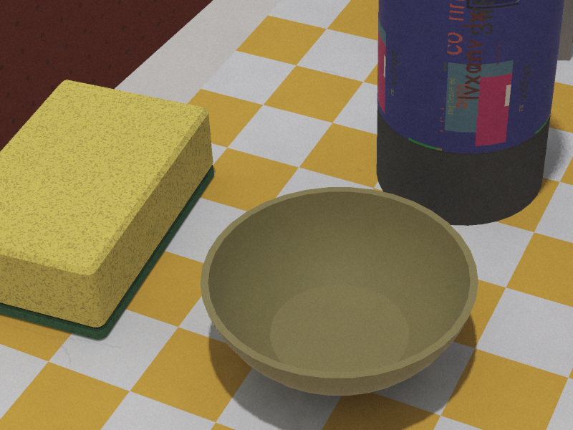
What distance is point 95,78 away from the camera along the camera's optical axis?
1177mm

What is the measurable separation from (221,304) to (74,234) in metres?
0.07

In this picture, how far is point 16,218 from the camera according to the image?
1.689 feet

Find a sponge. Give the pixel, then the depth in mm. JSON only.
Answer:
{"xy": [94, 202], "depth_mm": 521}

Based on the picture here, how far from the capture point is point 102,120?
1.848 ft

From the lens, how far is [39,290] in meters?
0.51

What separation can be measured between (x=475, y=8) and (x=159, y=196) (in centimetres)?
15.2

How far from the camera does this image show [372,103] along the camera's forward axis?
24.86 inches

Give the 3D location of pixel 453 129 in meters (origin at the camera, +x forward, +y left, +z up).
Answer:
(0.527, -0.069, 0.035)

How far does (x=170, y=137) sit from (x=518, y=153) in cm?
14.9

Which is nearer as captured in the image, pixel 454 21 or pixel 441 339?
pixel 441 339

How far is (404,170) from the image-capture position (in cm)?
55.5

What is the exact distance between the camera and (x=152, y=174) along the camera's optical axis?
0.53m

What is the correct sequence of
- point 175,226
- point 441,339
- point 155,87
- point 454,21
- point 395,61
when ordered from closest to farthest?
point 441,339 → point 454,21 → point 395,61 → point 175,226 → point 155,87

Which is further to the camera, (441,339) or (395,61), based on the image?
(395,61)

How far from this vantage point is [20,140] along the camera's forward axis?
55.5cm

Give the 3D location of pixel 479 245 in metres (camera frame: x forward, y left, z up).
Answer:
(0.550, -0.083, -0.013)

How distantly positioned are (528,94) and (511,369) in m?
0.11
